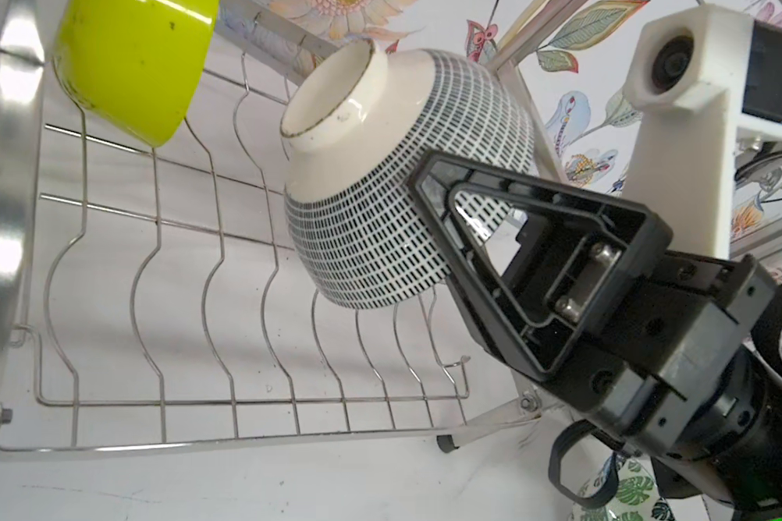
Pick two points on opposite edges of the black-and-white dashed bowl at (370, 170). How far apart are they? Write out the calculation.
Real span: about 9.9 cm
Opposite edges: (302, 260), (478, 63)
Apparent span = sqrt((478 - 302)^2 + (260 - 63)^2) = 264 px
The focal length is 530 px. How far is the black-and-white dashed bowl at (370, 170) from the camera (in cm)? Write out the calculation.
Depth = focal length * real span / apparent span = 530 * 9.9 / 264 = 19.9 cm
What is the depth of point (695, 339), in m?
0.161
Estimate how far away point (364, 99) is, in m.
0.187
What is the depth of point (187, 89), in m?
0.219
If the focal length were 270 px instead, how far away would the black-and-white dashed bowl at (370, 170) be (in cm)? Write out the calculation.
Depth = focal length * real span / apparent span = 270 * 9.9 / 264 = 10.1 cm
